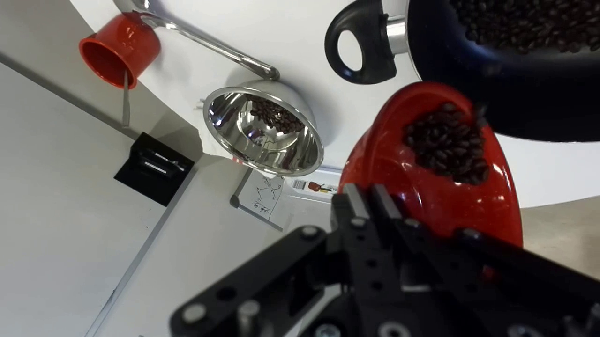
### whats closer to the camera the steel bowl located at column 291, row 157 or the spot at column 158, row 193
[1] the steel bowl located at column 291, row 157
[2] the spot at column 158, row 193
[1]

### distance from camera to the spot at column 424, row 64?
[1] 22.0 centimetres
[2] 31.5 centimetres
[2]

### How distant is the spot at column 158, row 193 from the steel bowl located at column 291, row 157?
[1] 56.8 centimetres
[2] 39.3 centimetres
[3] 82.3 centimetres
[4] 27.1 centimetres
[3]

